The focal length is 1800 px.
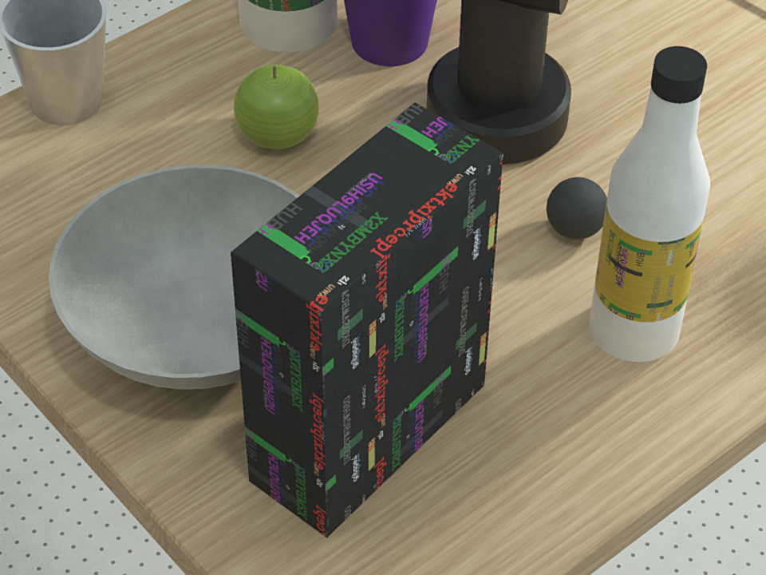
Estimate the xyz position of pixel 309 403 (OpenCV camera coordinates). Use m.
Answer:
(-0.040, 0.064, 0.991)

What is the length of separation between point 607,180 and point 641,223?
0.21 m

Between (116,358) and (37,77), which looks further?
(37,77)

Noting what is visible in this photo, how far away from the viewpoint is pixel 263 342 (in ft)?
3.23

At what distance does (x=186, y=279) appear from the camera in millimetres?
1211

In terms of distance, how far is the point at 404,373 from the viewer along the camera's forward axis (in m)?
1.05

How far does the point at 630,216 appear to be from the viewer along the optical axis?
1.08 m

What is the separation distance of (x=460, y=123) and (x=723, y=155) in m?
0.19

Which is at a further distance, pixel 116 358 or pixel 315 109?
pixel 315 109

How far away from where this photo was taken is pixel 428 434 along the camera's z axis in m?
1.12

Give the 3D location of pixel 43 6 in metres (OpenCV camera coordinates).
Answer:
(-0.246, -0.203, 1.305)

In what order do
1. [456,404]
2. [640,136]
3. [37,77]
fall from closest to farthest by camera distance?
[640,136], [456,404], [37,77]

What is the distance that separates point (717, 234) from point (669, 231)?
7.05 inches

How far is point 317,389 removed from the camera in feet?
3.20

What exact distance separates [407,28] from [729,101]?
0.25m

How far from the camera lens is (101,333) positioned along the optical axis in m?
1.16

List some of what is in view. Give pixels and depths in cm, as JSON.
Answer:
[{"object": "ball", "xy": [576, 208], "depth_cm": 121.3}, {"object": "bottle", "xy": [653, 218], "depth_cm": 107.2}]

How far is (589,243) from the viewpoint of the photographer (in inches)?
48.88
